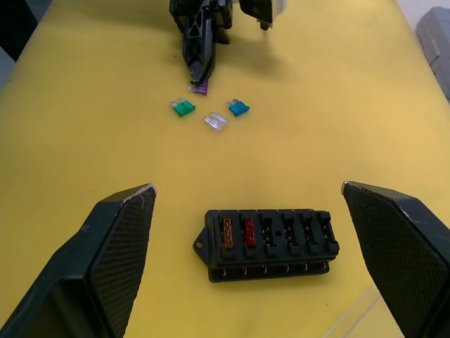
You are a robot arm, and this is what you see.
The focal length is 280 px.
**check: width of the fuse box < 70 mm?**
yes

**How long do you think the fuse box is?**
around 100 mm

